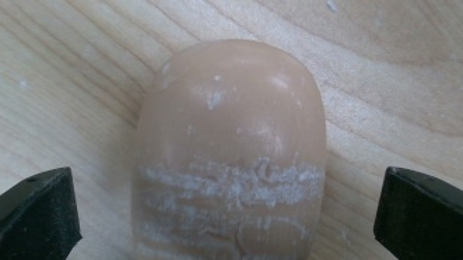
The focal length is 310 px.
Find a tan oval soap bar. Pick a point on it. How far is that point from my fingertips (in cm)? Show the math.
Where the fingertips would meet: at (233, 185), depth ≈ 11.2 cm
Tan oval soap bar: at (228, 168), depth ≈ 6.5 cm
Ahead = object depth - fingertip depth = 6.5 - 11.2 = -4.7 cm
Right of the fingertips ≈ -0.5 cm
Down from the fingertips ≈ -0.6 cm
Total distance = √(ahead² + right² + down²) = √((-4.7)² + (-0.5)² + (-0.6)²) = 4.8 cm
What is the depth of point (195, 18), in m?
0.096
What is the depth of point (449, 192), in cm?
7.0
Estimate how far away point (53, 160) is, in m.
0.107
